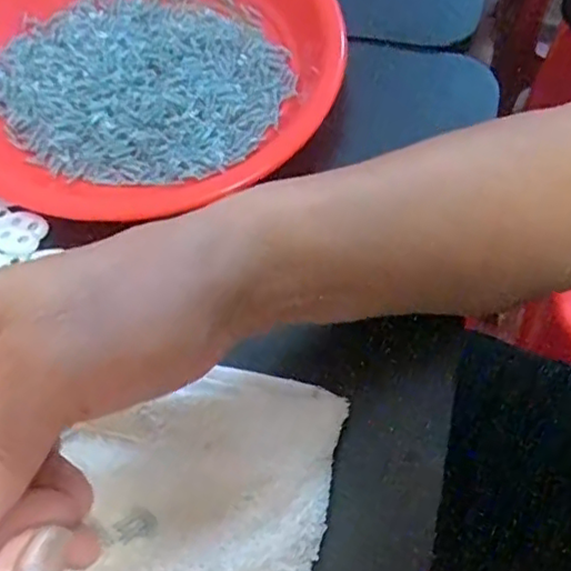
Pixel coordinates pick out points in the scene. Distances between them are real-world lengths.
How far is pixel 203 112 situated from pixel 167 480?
207mm

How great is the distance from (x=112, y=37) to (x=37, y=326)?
276 millimetres

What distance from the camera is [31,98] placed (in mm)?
394

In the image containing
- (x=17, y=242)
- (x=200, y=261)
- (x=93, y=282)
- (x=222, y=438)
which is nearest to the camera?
(x=93, y=282)

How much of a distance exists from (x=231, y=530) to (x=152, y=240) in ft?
0.394

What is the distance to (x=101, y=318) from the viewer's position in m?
0.191

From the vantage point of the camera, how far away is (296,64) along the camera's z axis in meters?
0.396

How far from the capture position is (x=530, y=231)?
0.893 feet

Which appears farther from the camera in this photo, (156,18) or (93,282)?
(156,18)

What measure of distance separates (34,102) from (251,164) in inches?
5.16

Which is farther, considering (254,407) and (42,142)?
(42,142)

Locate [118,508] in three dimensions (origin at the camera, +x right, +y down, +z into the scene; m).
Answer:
(-0.069, 0.093, 0.273)

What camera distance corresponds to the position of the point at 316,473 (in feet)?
0.882

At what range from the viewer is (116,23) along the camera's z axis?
41.5 centimetres

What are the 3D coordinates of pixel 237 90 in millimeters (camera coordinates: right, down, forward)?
(-26, -112, 386)

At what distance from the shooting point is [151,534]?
26.4 cm

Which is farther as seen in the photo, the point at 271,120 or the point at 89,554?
the point at 271,120

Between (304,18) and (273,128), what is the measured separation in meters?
0.077

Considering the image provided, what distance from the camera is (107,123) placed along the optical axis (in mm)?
381

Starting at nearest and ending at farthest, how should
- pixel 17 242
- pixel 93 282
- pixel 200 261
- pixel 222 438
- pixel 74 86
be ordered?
pixel 93 282, pixel 200 261, pixel 222 438, pixel 17 242, pixel 74 86

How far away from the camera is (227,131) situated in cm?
37.4

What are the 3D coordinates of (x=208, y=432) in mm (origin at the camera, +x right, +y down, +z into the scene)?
(-32, 63, 279)

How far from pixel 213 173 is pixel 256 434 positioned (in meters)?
0.156
